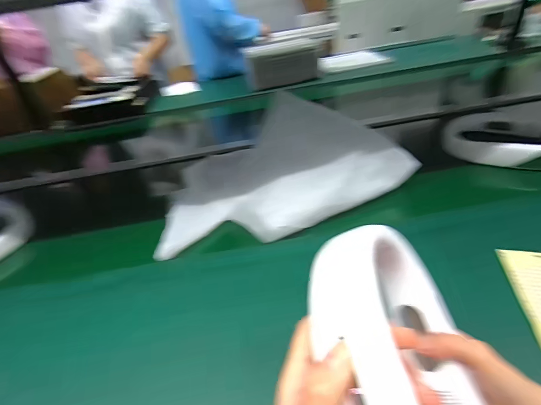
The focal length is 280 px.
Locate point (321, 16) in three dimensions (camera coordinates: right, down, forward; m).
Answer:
(0.371, -1.359, 2.056)

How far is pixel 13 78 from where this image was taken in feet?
3.72

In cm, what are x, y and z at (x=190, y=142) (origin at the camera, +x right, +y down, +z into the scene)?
(-57.1, -43.0, 201.5)

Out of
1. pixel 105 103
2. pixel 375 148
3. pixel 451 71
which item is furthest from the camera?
pixel 451 71

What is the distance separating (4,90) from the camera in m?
1.19

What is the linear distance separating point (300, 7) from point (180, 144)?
59.71 inches

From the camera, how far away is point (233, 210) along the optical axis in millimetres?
581

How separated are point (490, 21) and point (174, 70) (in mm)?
1862

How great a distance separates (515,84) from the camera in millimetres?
1508

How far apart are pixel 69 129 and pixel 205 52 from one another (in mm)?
730

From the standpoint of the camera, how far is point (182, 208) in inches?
22.34

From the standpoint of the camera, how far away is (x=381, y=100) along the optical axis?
181.1cm

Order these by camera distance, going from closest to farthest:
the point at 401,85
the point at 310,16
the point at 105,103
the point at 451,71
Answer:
the point at 105,103 → the point at 451,71 → the point at 401,85 → the point at 310,16

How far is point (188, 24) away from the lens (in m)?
1.39

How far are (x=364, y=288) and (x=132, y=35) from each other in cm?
177.7

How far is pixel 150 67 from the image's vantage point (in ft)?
4.90

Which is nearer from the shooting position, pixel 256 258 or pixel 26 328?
pixel 256 258

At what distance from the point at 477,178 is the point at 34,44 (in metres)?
2.22

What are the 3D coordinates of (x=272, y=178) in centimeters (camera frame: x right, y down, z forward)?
(0.3, -5.1, 59.4)

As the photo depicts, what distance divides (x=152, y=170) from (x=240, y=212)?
5.302ft

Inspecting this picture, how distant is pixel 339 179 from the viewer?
539mm

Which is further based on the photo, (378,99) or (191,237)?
(378,99)

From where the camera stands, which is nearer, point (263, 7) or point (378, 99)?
point (378, 99)
